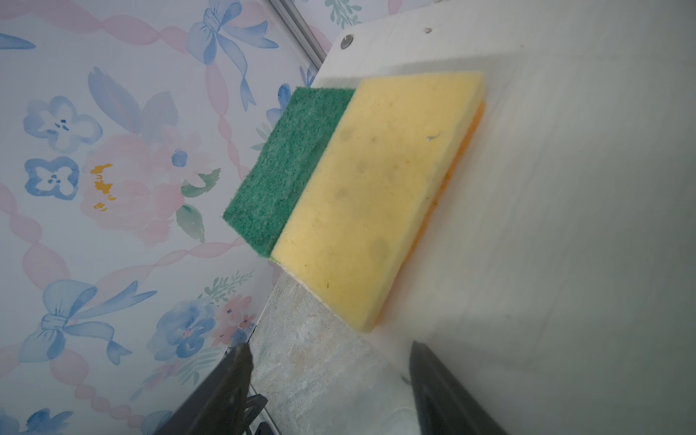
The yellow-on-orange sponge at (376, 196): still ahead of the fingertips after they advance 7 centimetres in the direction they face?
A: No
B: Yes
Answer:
A: No
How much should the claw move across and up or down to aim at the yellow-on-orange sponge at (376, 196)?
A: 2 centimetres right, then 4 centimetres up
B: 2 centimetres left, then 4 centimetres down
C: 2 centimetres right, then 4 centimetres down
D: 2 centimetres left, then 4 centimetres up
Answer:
A: 2 centimetres right, then 4 centimetres up
